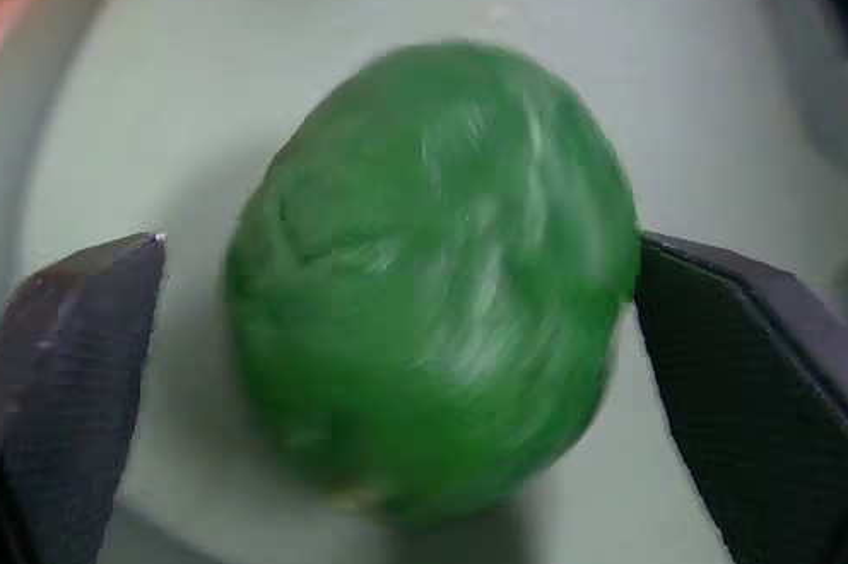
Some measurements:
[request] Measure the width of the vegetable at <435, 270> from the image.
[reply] around 5.0 cm
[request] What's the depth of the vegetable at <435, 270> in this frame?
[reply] around 7.5 cm
